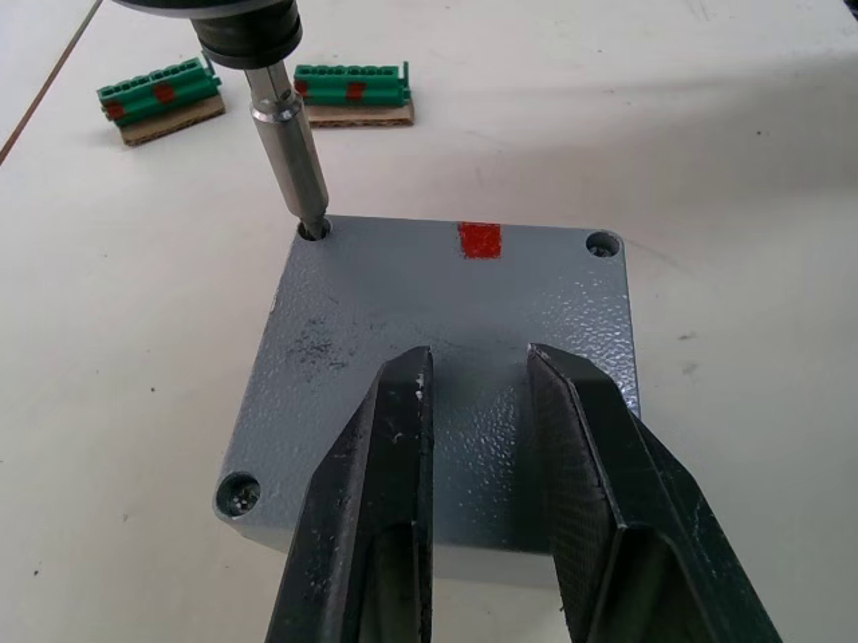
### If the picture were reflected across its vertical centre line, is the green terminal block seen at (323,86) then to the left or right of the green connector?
left

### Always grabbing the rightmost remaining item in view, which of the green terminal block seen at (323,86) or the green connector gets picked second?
the green connector

